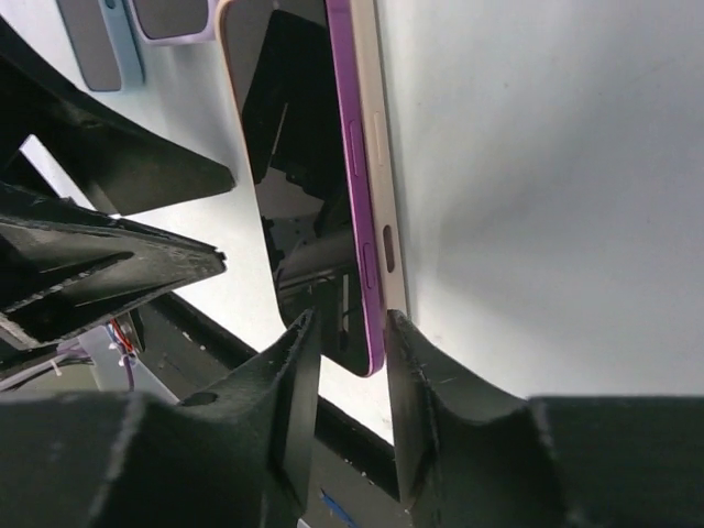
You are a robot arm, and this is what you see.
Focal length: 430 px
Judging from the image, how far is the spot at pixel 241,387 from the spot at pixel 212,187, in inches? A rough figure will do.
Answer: 7 inches.
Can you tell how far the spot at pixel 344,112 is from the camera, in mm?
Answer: 136 millimetres.
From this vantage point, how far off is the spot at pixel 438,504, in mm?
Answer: 67 millimetres.
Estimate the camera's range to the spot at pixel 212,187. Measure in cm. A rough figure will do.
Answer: 23 centimetres.
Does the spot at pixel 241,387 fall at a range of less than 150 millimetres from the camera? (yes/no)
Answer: Yes.
